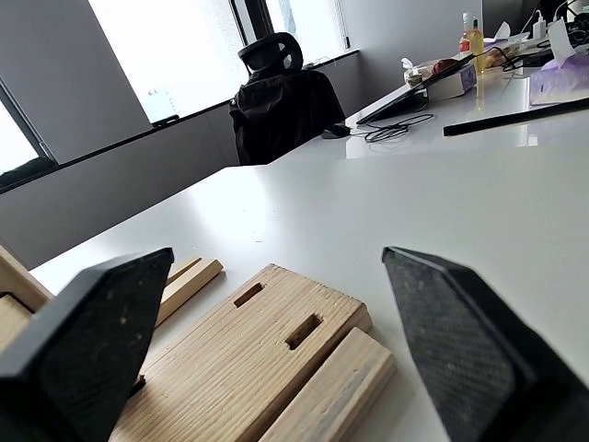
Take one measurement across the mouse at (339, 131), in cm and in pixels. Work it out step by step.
Real size ≈ 8.7 cm
Opposite edges: (323, 131), (350, 131)
Size in the image = 350 - 323 = 27 px
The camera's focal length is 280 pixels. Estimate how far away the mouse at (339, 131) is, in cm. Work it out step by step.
Depth = focal length · real size / size in the image = 280 · 8.7 / 27 = 90.2 cm
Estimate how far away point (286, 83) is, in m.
0.952
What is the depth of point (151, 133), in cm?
144.2
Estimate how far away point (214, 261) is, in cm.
39.0
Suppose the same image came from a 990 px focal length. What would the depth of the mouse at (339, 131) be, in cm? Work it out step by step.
Depth = focal length · real size / size in the image = 990 · 8.7 / 27 = 319.0 cm
